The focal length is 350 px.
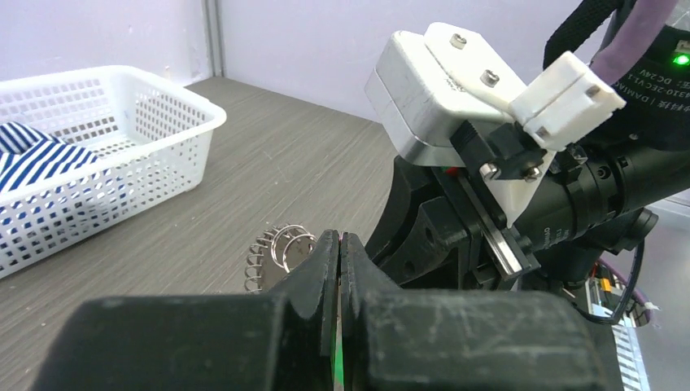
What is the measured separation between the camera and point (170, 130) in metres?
0.50

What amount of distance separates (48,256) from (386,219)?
0.38 metres

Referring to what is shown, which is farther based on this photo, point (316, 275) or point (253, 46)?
point (253, 46)

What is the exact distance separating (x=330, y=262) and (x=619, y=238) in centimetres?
33.5

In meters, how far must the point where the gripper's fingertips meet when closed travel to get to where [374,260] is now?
0.06

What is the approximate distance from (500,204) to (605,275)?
400 millimetres

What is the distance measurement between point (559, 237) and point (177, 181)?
41.5 centimetres

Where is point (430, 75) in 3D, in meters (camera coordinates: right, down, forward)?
(0.025, -0.036, 0.104)

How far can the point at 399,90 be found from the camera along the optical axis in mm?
113

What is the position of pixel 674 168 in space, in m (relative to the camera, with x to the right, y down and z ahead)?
(0.148, -0.013, 0.156)

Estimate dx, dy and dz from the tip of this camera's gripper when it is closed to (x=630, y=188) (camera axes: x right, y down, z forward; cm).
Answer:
(13.3, -2.2, 1.0)

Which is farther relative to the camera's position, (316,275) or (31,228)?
(31,228)

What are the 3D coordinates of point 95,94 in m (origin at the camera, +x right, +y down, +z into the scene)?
(-0.368, -0.153, 0.514)

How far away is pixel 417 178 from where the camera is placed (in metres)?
0.16

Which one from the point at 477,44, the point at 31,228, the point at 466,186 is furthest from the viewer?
the point at 31,228

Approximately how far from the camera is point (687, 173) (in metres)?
0.16

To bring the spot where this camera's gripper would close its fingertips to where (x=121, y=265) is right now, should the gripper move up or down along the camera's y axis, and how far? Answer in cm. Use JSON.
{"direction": "down", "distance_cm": 5.3}

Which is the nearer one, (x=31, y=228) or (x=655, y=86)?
(x=655, y=86)

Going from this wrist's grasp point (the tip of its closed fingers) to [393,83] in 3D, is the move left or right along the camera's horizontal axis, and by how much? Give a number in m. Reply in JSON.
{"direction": "right", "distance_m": 0.018}

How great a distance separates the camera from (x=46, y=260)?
35.9 centimetres

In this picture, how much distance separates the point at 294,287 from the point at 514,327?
0.199ft

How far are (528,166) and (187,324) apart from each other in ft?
0.37

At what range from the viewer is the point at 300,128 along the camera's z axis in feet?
2.17

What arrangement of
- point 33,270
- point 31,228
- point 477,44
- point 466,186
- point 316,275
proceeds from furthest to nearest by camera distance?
point 33,270 → point 31,228 → point 466,186 → point 477,44 → point 316,275

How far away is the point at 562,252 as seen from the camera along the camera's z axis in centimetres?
37.5

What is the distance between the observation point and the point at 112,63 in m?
0.64

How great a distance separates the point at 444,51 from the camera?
10.7cm
